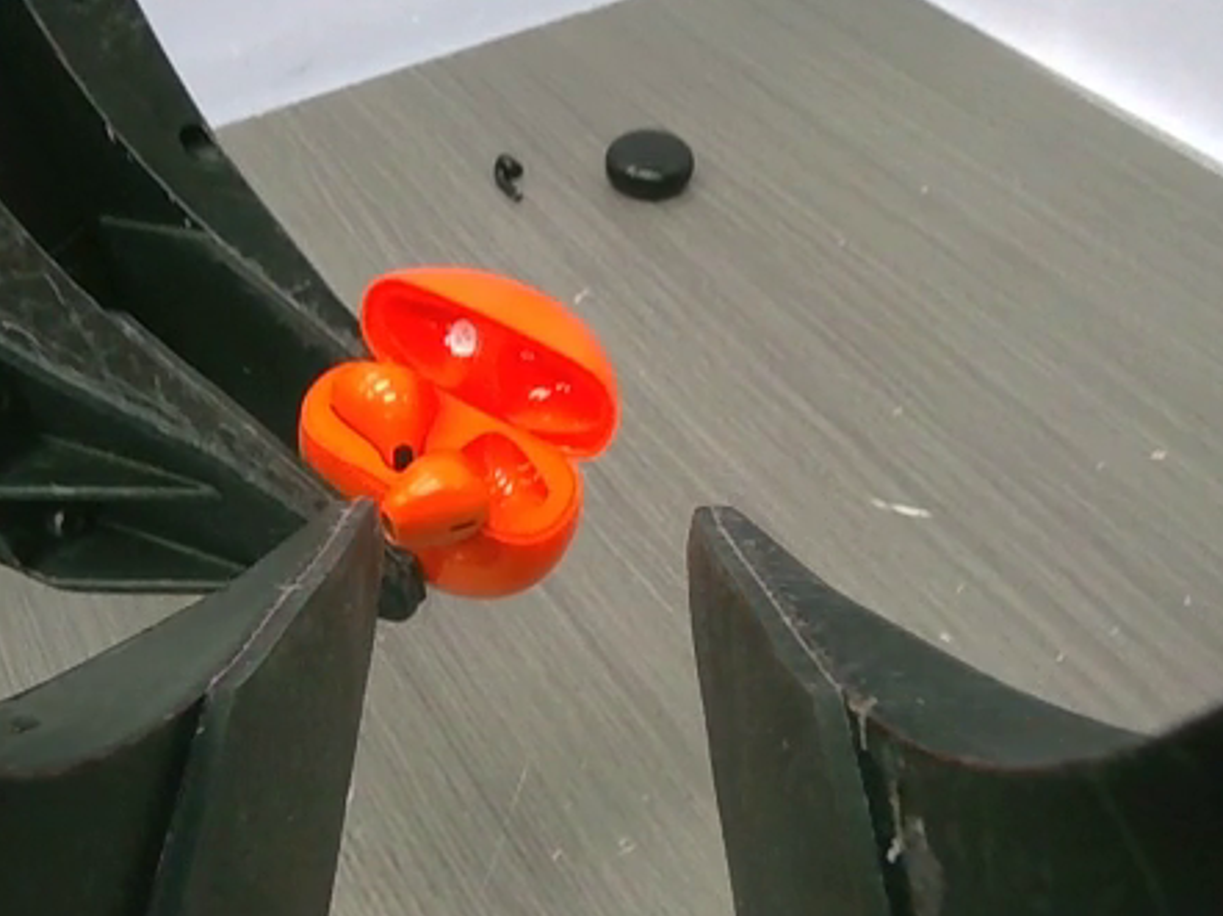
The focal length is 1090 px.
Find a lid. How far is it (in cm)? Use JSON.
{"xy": [485, 336], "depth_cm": 17.3}
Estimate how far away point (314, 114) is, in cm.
65.8
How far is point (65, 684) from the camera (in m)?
0.086
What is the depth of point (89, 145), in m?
0.188
